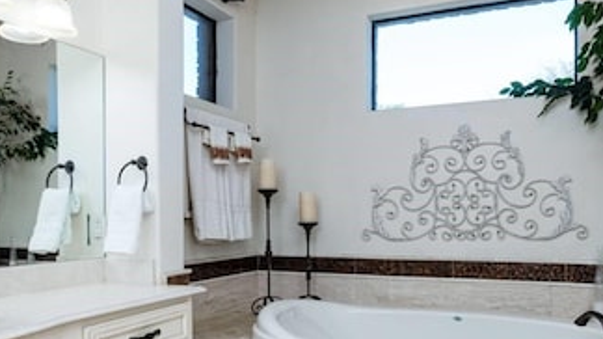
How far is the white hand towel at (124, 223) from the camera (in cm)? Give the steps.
Edge pixels: (128, 184), (120, 254)
True span ≈ 28.4 cm
Span in the image = √((128 − 120)² + (254 − 184)²) = 70 px
Focal length ≈ 510 px
Depth = focal length × true span ÷ span in the image = 510 × 28.4 ÷ 70 = 206.9 cm
